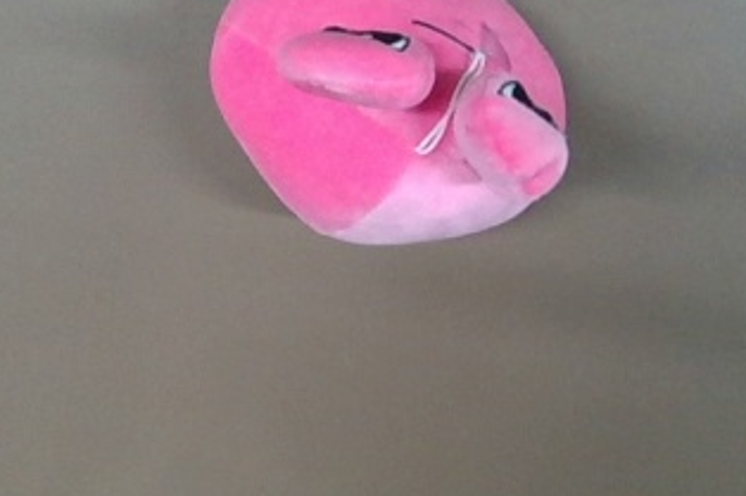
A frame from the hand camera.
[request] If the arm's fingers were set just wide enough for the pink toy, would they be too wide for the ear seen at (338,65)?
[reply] yes
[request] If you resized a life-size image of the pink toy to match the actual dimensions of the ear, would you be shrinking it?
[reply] yes
